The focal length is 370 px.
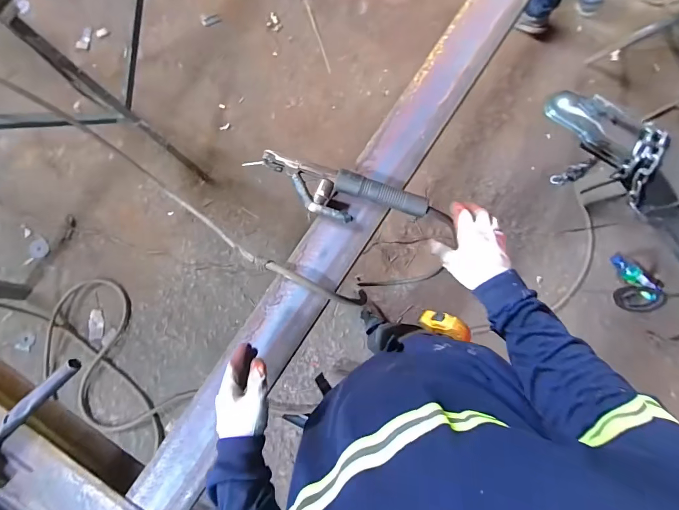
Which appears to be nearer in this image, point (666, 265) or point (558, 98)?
point (558, 98)

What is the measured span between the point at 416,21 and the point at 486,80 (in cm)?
41.3

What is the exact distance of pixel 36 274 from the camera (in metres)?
1.403

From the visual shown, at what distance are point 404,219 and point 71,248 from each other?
132.1cm

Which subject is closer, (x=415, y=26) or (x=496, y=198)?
(x=496, y=198)

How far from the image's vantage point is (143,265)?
1.445 meters

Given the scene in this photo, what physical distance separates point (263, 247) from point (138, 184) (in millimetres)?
558

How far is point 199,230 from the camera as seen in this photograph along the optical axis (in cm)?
147.4

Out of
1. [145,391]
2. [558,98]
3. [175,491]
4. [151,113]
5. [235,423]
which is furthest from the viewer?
[151,113]

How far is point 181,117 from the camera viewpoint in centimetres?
152.0

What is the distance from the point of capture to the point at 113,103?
122.5 cm

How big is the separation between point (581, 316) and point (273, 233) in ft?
4.023

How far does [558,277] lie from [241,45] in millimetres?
1618

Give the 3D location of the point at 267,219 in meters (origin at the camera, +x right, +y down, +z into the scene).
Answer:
(-0.286, -0.140, 1.470)

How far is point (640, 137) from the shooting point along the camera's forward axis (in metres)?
0.908

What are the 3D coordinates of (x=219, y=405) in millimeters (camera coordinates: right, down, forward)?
(-166, 208, 512)

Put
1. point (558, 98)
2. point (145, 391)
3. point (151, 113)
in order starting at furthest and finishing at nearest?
point (151, 113), point (145, 391), point (558, 98)

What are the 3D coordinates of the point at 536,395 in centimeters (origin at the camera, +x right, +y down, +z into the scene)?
(23.2, 16.5, 43.4)

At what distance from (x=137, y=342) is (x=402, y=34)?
1.676 metres

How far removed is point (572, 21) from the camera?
62.54 inches

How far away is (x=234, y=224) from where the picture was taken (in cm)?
148.4

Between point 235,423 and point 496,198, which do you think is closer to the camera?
point 235,423

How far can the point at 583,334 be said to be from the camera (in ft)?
4.597
